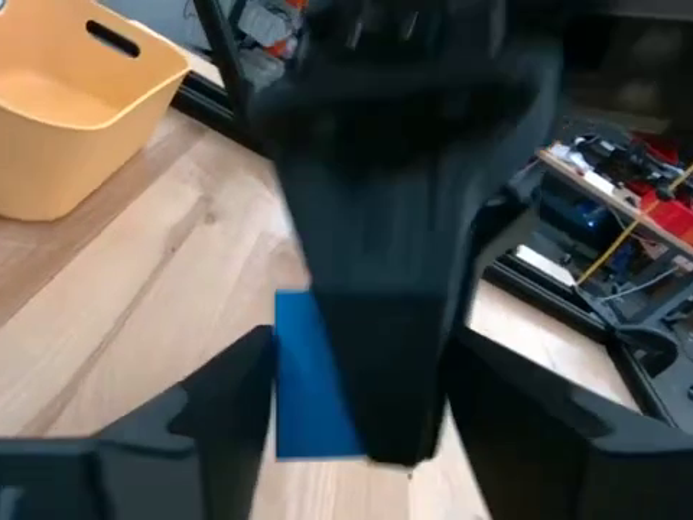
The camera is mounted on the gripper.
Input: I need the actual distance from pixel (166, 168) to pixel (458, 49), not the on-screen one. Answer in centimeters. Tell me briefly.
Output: I get 35.0 centimetres.
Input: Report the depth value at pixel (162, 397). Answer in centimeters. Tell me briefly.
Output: I'd say 6.7 centimetres.
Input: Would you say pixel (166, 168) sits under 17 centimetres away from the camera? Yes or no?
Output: No.
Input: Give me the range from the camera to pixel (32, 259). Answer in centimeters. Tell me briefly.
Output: Approximately 25.0 centimetres.
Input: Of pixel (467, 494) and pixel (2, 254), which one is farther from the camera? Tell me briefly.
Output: Probably pixel (467, 494).
